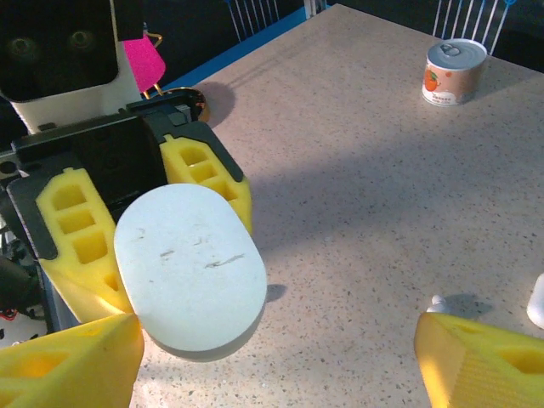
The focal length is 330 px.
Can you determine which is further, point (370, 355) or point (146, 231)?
point (370, 355)

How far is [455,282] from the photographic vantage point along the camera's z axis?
34.2 cm

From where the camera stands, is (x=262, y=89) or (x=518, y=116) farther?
(x=262, y=89)

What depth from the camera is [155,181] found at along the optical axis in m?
0.174

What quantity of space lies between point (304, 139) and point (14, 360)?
1.567 feet

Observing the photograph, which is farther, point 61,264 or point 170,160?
point 170,160

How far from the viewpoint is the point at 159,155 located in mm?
150

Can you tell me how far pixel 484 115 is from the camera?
1.526 ft

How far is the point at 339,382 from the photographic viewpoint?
1.022ft

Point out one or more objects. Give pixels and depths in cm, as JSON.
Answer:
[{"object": "case", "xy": [189, 268], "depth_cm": 10.0}]

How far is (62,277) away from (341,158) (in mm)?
415

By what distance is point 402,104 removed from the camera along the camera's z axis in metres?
0.514

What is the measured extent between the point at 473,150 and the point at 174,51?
1.936 feet

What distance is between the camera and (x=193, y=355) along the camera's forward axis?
94mm

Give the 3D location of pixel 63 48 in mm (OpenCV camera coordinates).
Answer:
(-72, -55, 113)

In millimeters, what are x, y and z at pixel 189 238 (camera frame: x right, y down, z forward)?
(-26, 10, 105)

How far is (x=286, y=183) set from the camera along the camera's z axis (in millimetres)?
471

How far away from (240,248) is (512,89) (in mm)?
553
